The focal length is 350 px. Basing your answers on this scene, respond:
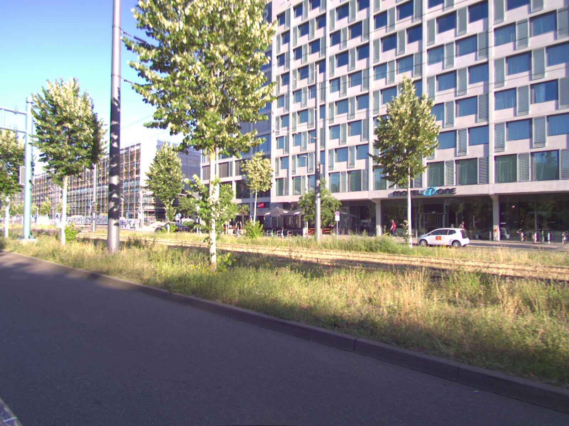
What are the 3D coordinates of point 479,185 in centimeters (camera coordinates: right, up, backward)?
(1759, 245, -3333)

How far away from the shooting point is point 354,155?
4132 cm

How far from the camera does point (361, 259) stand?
1267 cm

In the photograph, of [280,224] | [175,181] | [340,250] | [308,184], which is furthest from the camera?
[280,224]

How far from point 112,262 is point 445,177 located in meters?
33.1

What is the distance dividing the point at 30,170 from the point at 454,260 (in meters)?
19.8

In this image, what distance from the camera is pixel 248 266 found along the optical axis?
8.56 meters

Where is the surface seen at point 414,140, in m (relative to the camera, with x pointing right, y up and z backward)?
(5.48, 3.01, -15.39)

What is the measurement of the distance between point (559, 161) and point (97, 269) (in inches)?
1363

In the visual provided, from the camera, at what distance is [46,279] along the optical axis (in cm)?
842

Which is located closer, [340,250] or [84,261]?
[84,261]

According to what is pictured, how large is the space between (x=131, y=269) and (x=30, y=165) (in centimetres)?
1276

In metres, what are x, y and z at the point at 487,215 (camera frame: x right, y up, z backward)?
(43.00, -0.52, -78.51)

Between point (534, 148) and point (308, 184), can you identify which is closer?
point (534, 148)

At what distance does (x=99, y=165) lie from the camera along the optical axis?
1523 centimetres

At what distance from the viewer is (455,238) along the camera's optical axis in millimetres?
27489

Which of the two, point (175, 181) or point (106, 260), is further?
point (175, 181)

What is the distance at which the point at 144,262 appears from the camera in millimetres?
9213

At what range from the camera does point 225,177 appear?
59053 mm

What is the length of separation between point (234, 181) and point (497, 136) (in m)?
36.8

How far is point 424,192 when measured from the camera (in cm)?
3623

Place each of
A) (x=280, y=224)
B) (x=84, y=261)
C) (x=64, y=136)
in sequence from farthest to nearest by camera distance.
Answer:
(x=280, y=224)
(x=64, y=136)
(x=84, y=261)

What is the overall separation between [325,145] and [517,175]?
19.9 m
